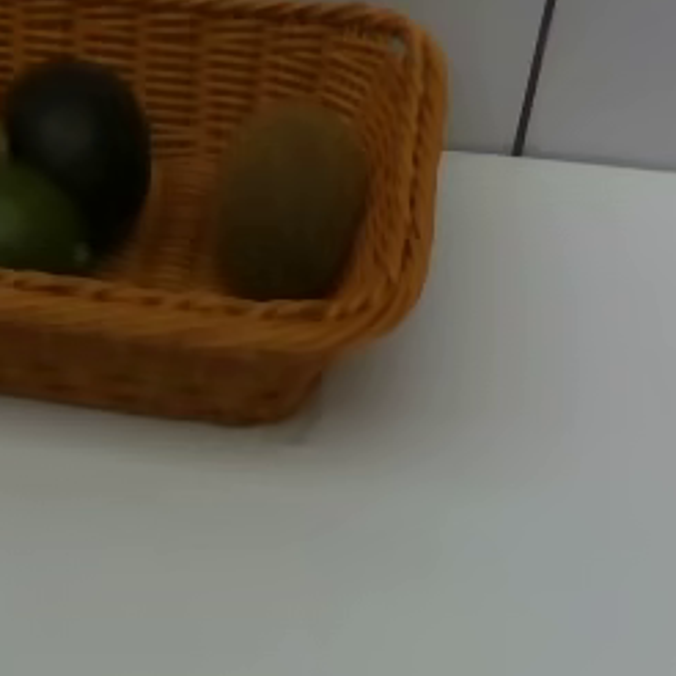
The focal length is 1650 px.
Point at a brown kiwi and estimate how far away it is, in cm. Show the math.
Location: (295, 177)
Edge pixels: (218, 200), (364, 200)
Span in pixels = 364 - 218 = 146 px
Physical span ~ 5.0 cm
Distance from the camera = focal length * physical span / span in pixels = 1650 * 5.0 / 146 = 56.5 cm
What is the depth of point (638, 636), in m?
0.491
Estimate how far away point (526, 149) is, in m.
0.677
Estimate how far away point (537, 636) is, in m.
0.491
